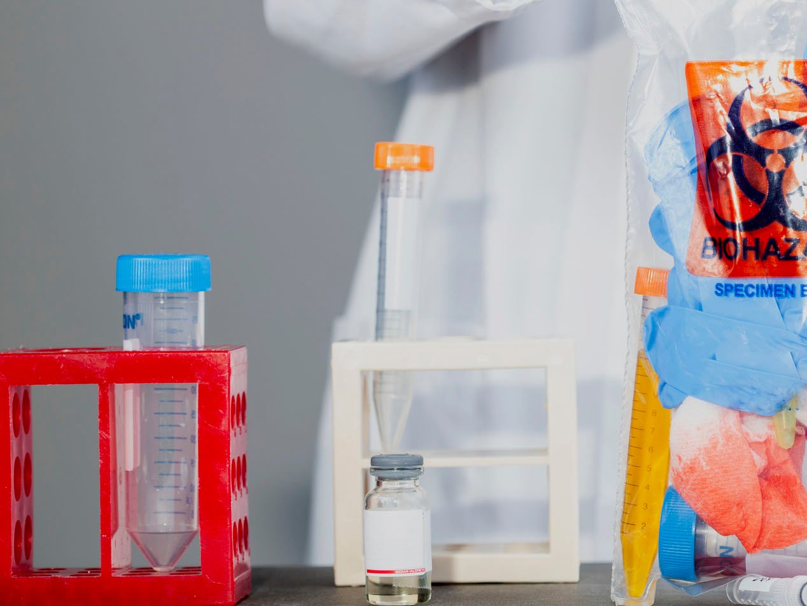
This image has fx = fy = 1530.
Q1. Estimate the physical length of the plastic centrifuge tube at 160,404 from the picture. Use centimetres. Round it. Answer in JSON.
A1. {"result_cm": 12}

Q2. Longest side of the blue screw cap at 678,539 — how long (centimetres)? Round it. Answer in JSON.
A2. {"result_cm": 3}

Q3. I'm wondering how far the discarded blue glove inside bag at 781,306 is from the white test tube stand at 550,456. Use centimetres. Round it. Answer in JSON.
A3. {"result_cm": 14}

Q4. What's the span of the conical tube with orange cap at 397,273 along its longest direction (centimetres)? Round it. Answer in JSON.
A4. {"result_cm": 13}

